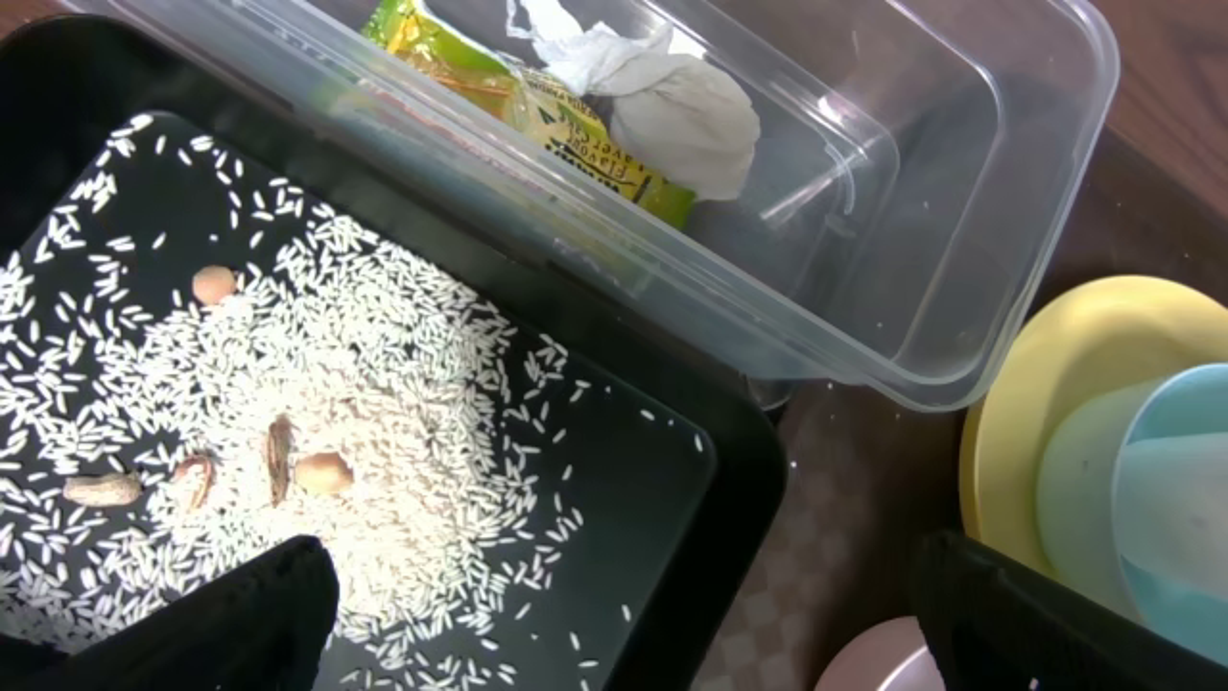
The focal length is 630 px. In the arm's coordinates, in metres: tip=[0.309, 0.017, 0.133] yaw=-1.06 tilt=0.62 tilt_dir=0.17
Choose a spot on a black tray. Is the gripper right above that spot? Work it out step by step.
Black tray: at (684, 505)
Going straight down, the gripper lands at: (527, 485)
Error right in the picture ≈ 0.060 m
Error up in the picture ≈ -0.008 m
Picture right, in the arm's axes = (cos(yaw), sin(yaw)) = (cos(-1.06), sin(-1.06)) = (0.489, -0.872)
Picture up, in the arm's axes = (-sin(yaw), cos(yaw)) = (0.872, 0.489)
Move = error right × picture right + error up × picture up = 0.060 × (0.489, -0.872) + (-0.008) × (0.872, 0.489) = (0.022, -0.056) m
Goal = tip + move = (0.309, 0.017) + (0.022, -0.056) = (0.331, -0.039) m
Length of the move = √(0.022² + (-0.056)²) = 0.060 m
Lined up (within 0.02 m)? 0.060 ≥ 0.02, so no
